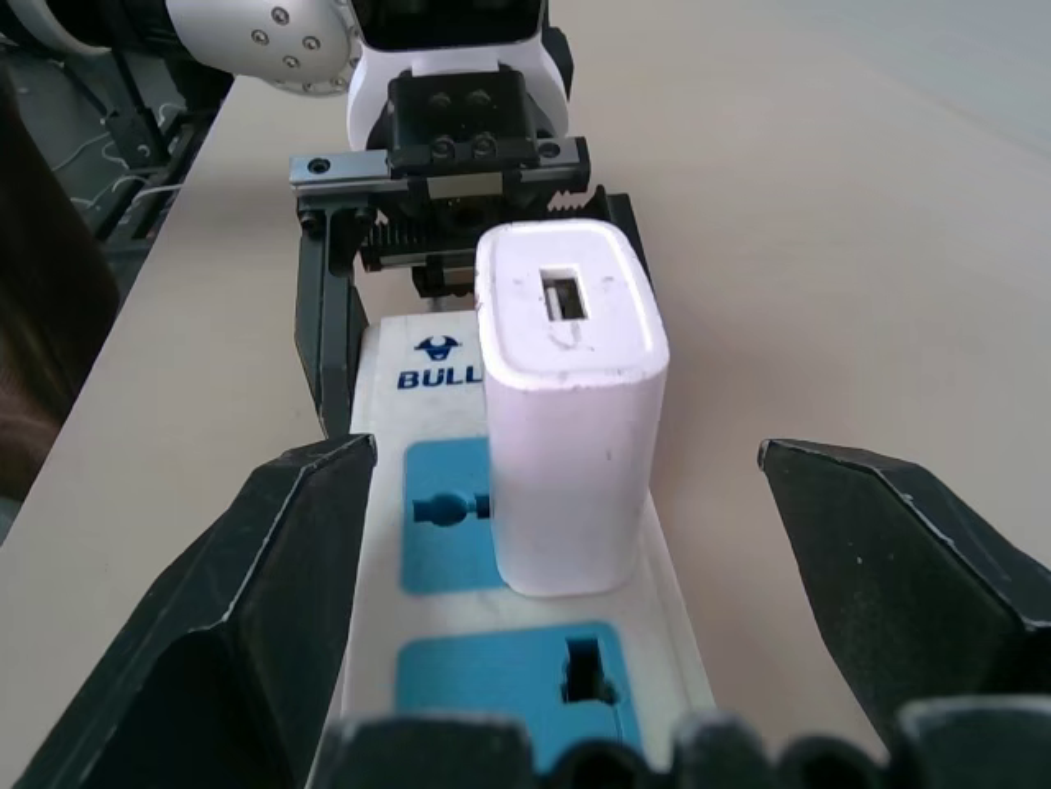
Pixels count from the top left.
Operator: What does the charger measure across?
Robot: 25 mm.
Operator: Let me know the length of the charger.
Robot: 62 mm.
